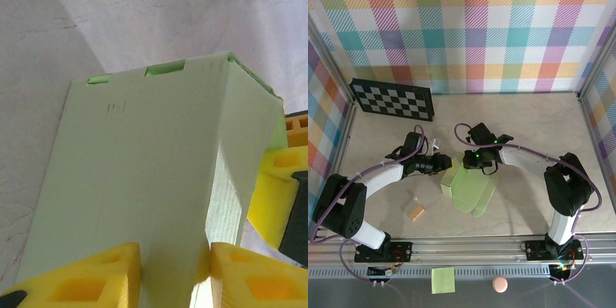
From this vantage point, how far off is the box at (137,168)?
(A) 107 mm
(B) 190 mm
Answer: (A) 107 mm
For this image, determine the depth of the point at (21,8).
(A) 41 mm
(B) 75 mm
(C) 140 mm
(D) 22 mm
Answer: (C) 140 mm
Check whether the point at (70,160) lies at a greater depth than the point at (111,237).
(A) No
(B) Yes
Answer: (B) Yes
